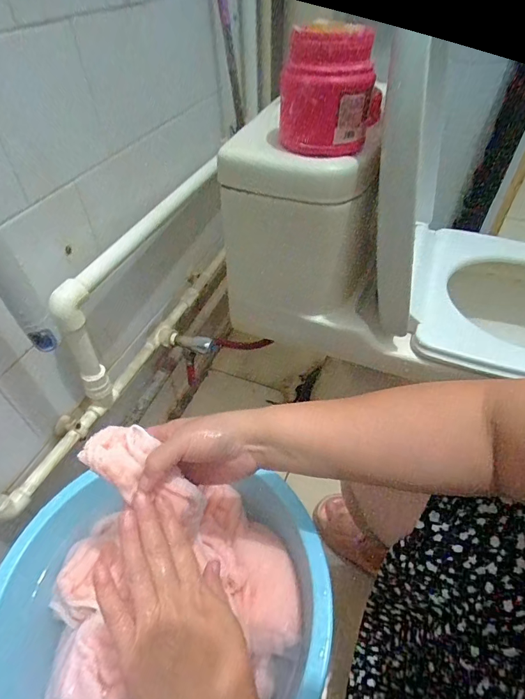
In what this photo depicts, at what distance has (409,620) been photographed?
1.472ft

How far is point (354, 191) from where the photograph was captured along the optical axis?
45.3cm

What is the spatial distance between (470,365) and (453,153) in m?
0.473

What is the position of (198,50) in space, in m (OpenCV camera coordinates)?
(-0.128, -0.599, 0.778)

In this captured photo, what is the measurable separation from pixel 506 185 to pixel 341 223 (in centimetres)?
82.8

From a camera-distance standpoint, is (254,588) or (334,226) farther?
(334,226)

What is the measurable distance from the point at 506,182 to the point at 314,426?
106.5cm

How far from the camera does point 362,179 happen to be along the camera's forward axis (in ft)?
1.460

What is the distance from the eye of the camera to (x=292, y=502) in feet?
1.456

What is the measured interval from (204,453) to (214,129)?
0.830 meters

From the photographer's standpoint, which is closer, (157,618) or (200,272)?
(157,618)

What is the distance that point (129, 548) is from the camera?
0.997 ft

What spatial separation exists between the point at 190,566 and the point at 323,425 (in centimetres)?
15.7

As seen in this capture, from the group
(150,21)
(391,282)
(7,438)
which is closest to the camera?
(7,438)

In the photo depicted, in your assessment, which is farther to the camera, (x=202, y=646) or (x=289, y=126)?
(x=289, y=126)

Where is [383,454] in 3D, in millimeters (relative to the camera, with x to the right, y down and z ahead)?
(100, 87, 322)

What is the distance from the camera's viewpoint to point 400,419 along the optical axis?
0.321 meters

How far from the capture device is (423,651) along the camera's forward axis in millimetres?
429

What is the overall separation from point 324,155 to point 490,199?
35.80 inches

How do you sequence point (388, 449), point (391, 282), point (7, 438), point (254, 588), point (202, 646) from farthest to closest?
point (391, 282) → point (7, 438) → point (254, 588) → point (388, 449) → point (202, 646)

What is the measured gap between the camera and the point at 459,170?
0.849 m

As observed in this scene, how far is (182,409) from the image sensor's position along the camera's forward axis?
3.307 feet

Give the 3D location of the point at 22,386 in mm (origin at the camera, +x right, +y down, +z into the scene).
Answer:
(-316, 49, 510)
